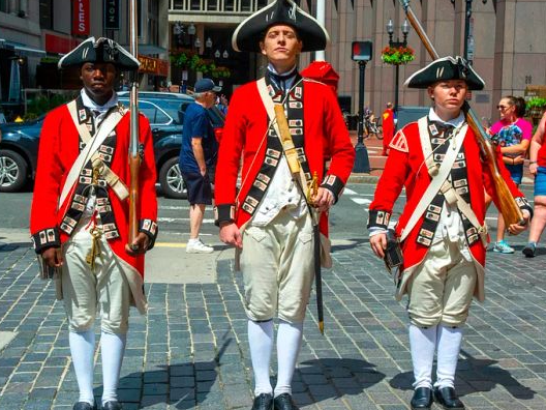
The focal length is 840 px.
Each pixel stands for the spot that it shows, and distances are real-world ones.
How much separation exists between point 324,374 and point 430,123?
1.68 m

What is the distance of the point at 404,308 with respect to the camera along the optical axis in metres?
6.92

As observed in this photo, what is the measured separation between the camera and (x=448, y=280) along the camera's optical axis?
4.51 metres

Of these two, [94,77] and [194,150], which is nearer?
[94,77]

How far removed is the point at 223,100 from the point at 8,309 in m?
24.7

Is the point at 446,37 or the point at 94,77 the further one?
the point at 446,37

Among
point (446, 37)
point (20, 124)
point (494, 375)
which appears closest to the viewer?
point (494, 375)

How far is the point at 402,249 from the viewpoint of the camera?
4.57 metres

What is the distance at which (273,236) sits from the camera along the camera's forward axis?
430 cm

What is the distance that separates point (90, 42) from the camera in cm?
422

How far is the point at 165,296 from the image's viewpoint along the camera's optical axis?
7.20m

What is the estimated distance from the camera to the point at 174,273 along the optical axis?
27.0ft

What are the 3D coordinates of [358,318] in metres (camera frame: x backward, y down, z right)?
(-6.54, 0.88, 0.66)

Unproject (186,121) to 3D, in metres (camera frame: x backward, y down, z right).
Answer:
(-9.39, -0.93, -0.97)

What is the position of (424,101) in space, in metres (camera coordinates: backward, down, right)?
(-36.52, -4.48, 6.59)

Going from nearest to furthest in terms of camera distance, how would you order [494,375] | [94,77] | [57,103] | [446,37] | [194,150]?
[94,77] < [494,375] < [194,150] < [57,103] < [446,37]

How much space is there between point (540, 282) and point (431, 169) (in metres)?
4.19

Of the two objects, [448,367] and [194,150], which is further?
[194,150]

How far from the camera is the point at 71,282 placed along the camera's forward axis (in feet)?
13.7

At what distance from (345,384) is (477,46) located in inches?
1086

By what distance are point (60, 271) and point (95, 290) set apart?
20cm

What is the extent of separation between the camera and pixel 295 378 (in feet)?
16.6

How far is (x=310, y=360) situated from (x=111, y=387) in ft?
5.14
